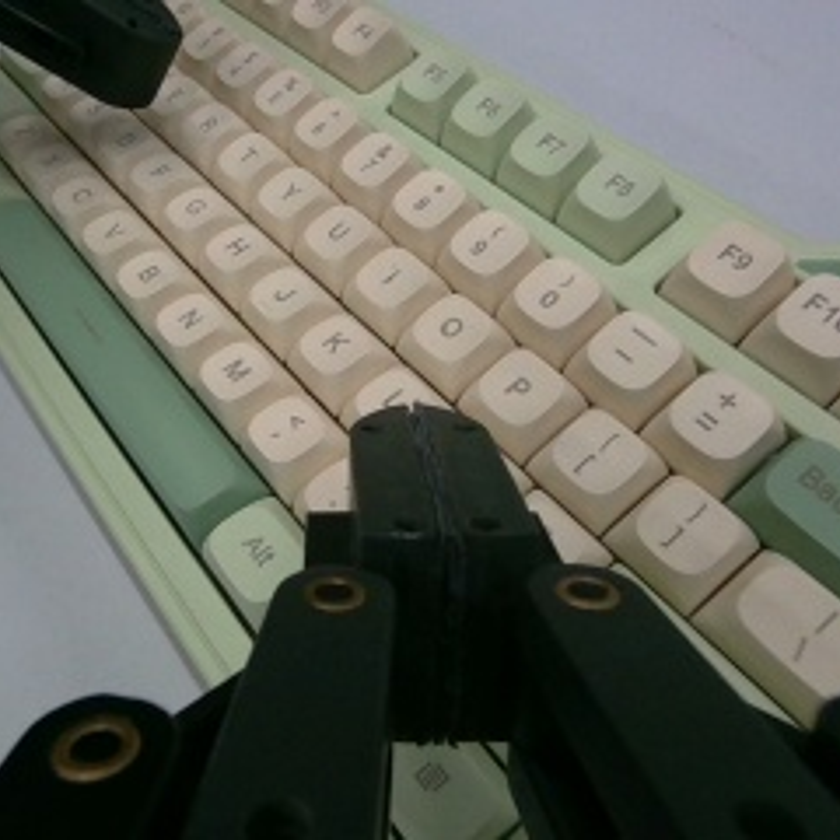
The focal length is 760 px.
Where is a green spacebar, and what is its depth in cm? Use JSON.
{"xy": [194, 467], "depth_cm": 14.8}
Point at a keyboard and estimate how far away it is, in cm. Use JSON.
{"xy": [260, 257], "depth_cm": 17.2}
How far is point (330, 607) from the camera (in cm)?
6.8
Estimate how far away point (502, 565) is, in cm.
7.5
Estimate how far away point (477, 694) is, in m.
0.076
